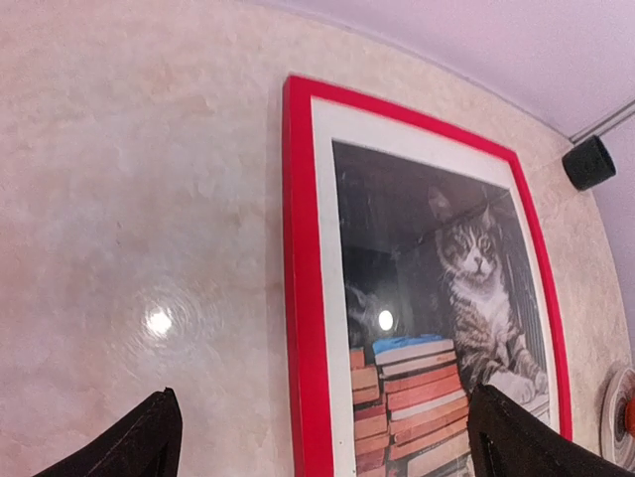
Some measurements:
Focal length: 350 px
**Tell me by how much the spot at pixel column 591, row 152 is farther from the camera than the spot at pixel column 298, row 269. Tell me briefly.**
The spot at pixel column 591, row 152 sits 24.9 cm further back.

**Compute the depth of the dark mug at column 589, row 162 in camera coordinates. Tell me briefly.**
Somewhere near 50.0 cm.

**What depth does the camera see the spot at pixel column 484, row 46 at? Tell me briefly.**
Close to 46.3 cm.

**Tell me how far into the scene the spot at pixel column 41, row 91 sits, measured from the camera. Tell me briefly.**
Close to 21.5 cm.

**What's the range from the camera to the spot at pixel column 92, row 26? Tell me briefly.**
25.7 cm or so.

